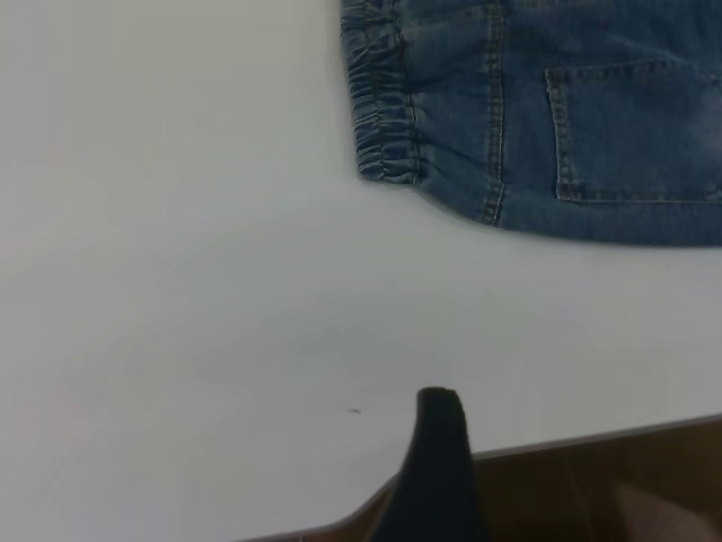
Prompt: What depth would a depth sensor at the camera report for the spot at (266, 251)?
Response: 45.6 centimetres.

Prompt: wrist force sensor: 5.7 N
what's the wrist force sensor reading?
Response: 5.7 N

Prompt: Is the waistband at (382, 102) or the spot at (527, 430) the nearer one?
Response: The spot at (527, 430).

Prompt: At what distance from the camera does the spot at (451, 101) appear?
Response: 48.4 centimetres.

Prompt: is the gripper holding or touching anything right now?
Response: it doesn't look like it's holding or touching anything.

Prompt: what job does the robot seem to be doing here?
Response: it's probably handling or folding a piece of clothing, though the photo alone doesn't confirm it.

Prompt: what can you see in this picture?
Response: there's a blue denim garment with a pocket and a gathered elastic edge, a white surface, a dark gripper finger and a brown area past the surface's edge.

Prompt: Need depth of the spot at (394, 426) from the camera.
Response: 38.9 centimetres.

